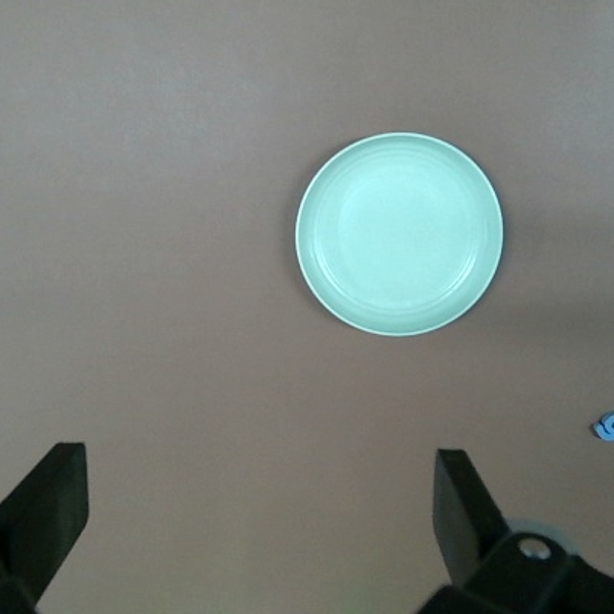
(1) Estimate the green plate's real width, not how big it looks in the image. (Unit: centimeters)
Solution: approximately 19.9cm
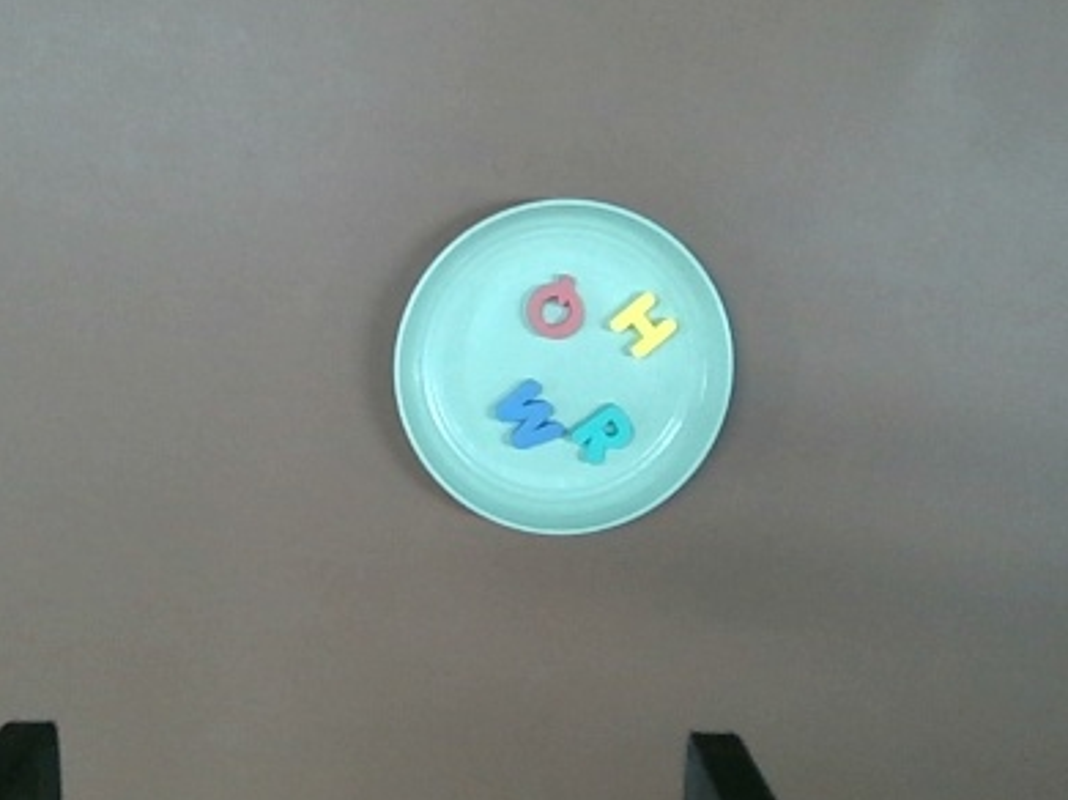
(2) Estimate the pale green plate's real width, not how big it looks in the image. (Unit: centimeters)
Solution: approximately 19.9cm
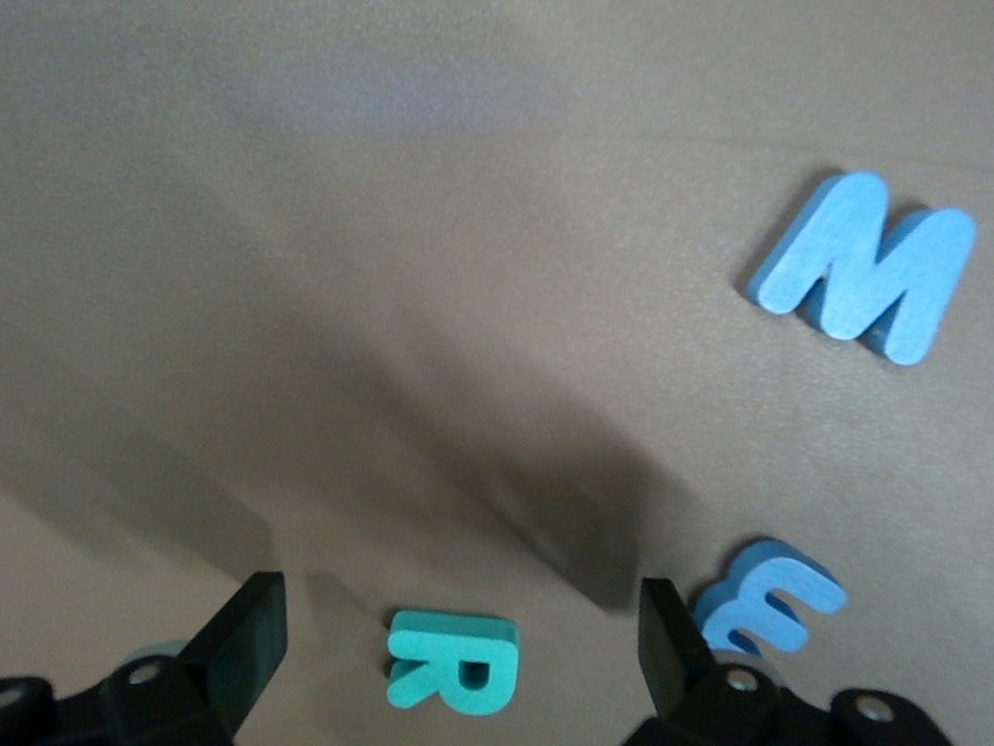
(3) Estimate the blue letter at x=889, y=288's real width, not how big it looks in the image. (Unit: centimeters)
Solution: approximately 3.6cm
